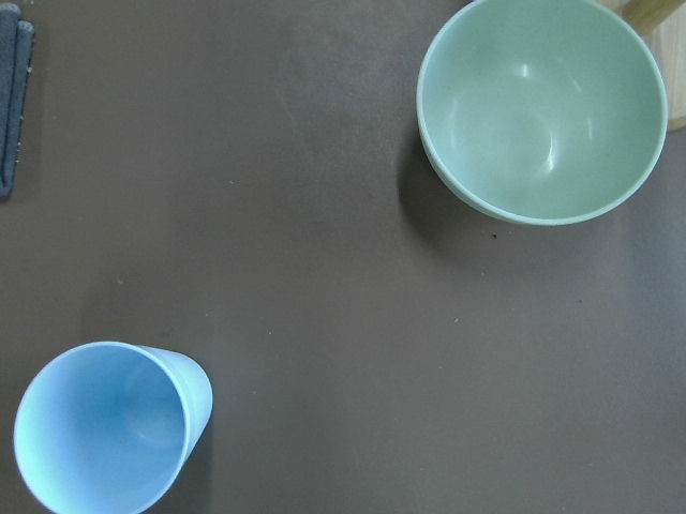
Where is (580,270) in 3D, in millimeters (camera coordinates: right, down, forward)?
(148, 9, 311)

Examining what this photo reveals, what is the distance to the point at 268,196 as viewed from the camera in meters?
0.315

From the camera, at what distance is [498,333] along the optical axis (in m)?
0.306

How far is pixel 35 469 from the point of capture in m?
0.219

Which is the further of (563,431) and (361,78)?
(361,78)

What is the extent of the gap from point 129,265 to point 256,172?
0.098 m

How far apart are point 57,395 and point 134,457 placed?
0.211 feet

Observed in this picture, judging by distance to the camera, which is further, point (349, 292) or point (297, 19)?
point (297, 19)

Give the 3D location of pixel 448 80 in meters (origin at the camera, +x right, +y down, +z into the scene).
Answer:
(0.062, -0.105, 0.296)

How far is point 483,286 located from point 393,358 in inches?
2.83

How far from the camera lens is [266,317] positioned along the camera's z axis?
30.6 centimetres

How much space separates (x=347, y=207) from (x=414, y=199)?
43 millimetres

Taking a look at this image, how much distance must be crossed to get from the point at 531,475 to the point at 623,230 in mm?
163

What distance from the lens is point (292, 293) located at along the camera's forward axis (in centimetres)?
30.8

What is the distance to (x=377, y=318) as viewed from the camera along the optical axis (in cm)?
30.6

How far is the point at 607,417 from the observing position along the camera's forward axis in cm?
30.0

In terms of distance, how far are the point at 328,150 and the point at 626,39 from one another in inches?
7.09

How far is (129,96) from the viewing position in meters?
0.323

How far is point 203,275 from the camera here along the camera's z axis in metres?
0.309

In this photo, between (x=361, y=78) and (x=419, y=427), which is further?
(x=361, y=78)

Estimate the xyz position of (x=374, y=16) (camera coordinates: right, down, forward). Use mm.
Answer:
(20, -160, 331)
